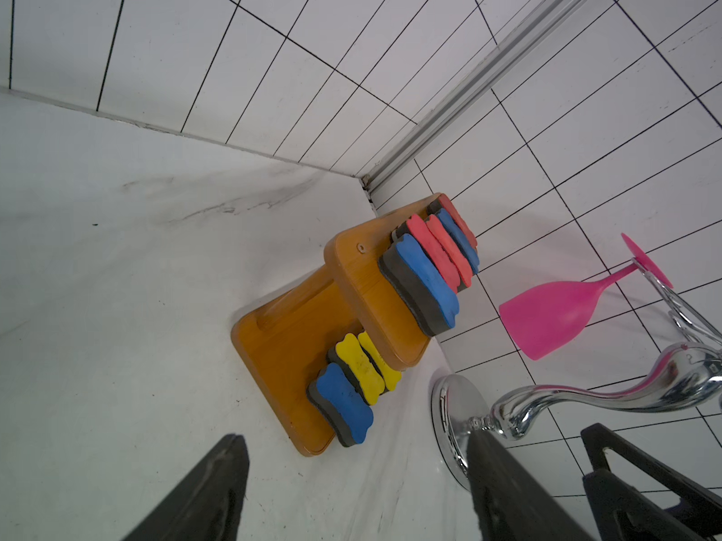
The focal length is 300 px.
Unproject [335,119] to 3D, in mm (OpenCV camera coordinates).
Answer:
(-39, -220, 473)

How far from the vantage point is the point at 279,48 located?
335 mm

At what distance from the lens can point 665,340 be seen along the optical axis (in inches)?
16.19

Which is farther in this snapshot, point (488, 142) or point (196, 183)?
point (488, 142)

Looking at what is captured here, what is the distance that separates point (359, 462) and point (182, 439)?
0.574 feet

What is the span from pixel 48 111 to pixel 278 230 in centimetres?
22.3

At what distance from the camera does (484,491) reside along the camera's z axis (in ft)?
0.271

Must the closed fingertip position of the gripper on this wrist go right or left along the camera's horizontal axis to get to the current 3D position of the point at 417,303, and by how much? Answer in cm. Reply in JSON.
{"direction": "right", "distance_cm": 4.3}

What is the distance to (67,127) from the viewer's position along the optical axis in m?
0.252

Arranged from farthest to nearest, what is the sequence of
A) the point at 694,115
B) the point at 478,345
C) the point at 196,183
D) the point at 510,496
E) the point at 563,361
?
the point at 478,345 > the point at 563,361 > the point at 694,115 > the point at 196,183 > the point at 510,496

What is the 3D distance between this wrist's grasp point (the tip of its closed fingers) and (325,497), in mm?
220

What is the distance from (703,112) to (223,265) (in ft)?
1.896

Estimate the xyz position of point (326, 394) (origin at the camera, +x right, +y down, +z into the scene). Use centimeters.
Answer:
(-3.2, 10.8, 28.0)

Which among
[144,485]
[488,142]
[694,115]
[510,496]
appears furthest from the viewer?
[488,142]

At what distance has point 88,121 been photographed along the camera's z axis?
26.8cm

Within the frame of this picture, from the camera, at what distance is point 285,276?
0.352 metres

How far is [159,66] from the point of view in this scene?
0.945ft

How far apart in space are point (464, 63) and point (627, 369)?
19.13 inches

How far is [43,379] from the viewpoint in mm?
174

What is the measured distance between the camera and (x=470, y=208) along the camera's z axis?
0.560 meters

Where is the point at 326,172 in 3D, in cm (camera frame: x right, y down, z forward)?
(-6.0, -16.0, 52.8)

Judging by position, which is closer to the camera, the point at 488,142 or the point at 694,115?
the point at 694,115

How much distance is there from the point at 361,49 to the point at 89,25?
0.278 meters

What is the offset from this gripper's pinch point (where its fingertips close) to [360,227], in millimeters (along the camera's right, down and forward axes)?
(3, -80, 131)

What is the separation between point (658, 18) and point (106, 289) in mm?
665

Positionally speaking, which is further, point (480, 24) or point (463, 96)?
point (463, 96)

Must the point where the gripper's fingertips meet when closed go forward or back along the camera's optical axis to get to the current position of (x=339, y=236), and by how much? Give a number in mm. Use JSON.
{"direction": "forward", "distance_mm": 107}
